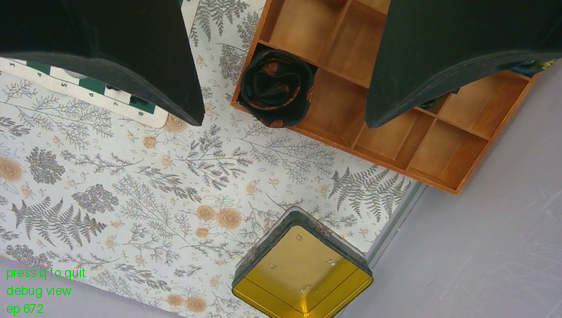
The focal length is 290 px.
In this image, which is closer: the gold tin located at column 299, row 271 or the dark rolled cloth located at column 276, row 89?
the dark rolled cloth
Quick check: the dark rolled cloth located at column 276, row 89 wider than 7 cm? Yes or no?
yes
